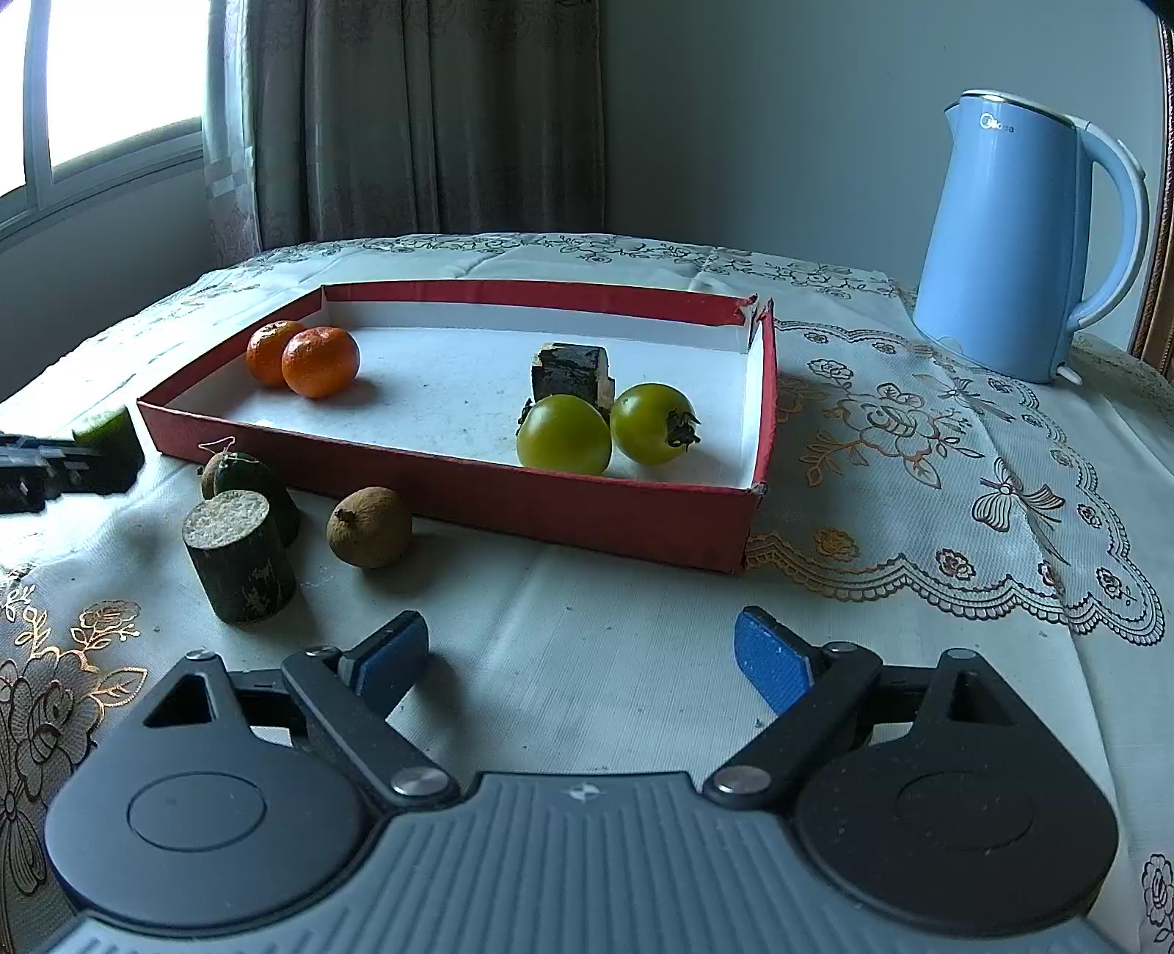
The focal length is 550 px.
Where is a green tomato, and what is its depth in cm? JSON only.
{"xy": [564, 435], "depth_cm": 19.7}
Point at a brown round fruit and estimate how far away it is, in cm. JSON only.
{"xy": [368, 528], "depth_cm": 16.8}
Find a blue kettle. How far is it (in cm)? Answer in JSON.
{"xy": [1000, 293], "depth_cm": 30.9}
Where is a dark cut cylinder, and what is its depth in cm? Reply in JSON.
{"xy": [230, 531], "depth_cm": 14.7}
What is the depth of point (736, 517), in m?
0.161
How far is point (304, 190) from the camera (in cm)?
73.8
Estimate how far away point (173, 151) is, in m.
0.636
